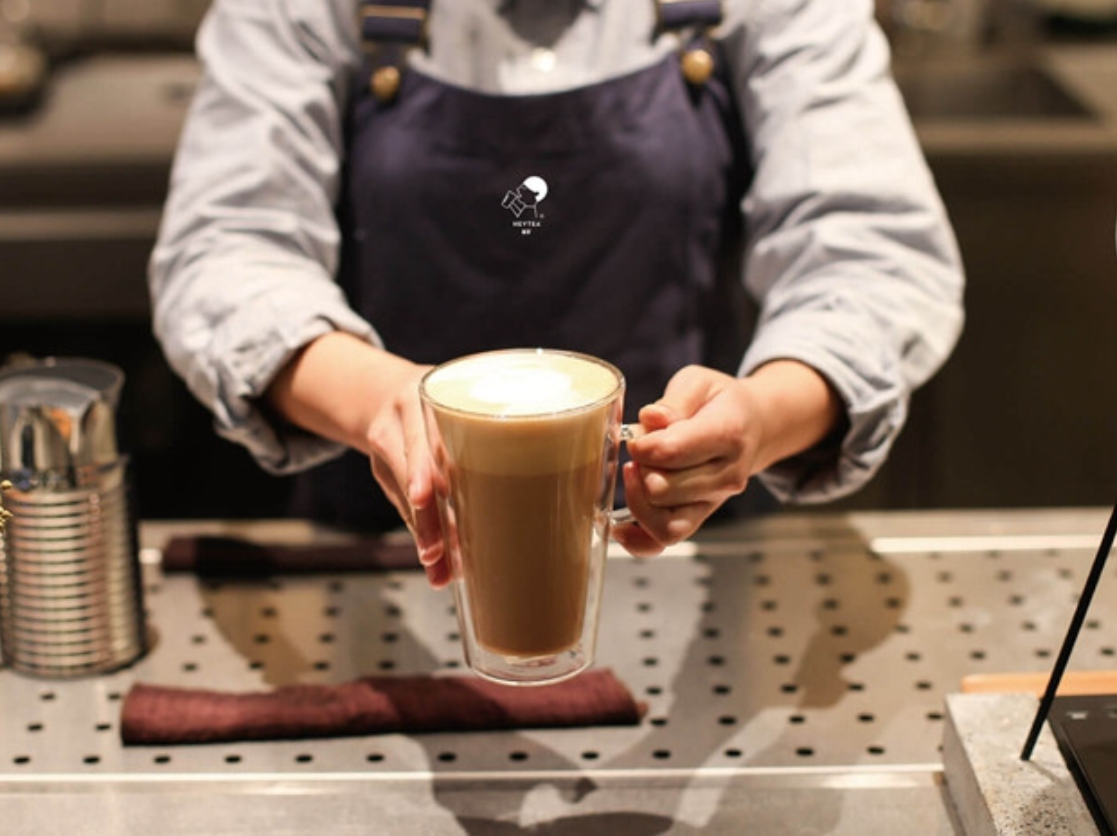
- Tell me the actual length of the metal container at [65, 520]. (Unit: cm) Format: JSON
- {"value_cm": 14.7}
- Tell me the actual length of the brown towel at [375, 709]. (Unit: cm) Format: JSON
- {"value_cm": 23.7}
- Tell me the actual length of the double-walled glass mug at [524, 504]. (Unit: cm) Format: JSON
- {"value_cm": 13.5}
